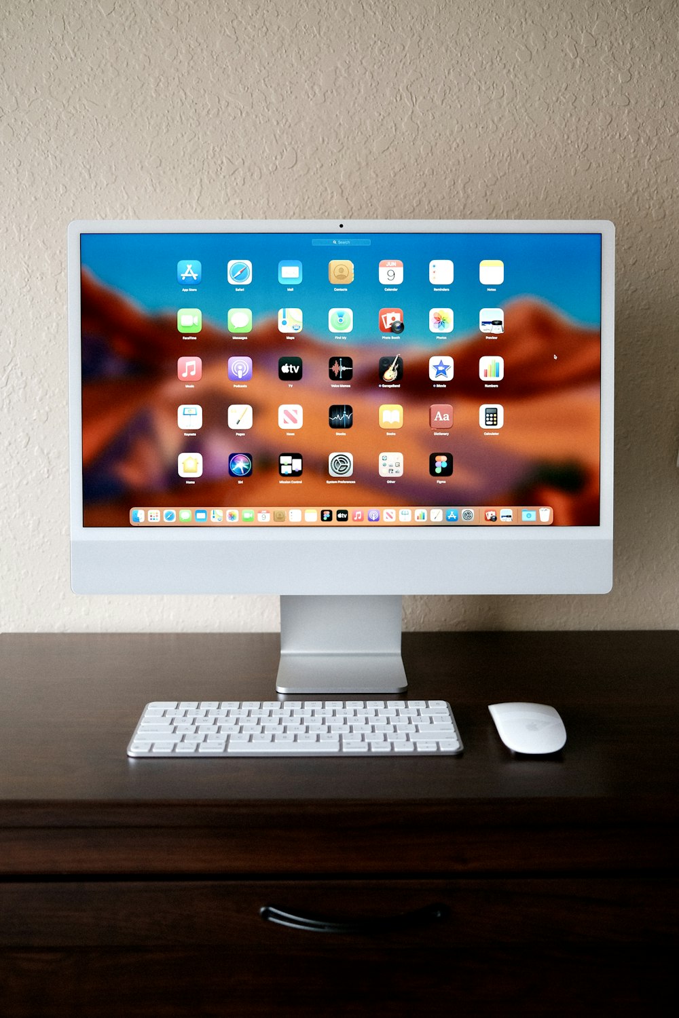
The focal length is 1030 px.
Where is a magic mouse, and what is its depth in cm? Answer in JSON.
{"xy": [528, 727], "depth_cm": 89.0}
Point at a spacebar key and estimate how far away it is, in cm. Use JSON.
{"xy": [283, 748], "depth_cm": 85.7}
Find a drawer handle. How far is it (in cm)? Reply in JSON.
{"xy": [355, 924], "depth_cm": 80.5}
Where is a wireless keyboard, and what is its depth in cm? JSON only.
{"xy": [295, 728], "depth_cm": 89.1}
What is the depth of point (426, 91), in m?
1.21
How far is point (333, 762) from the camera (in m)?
0.85
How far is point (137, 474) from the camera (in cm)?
101.0
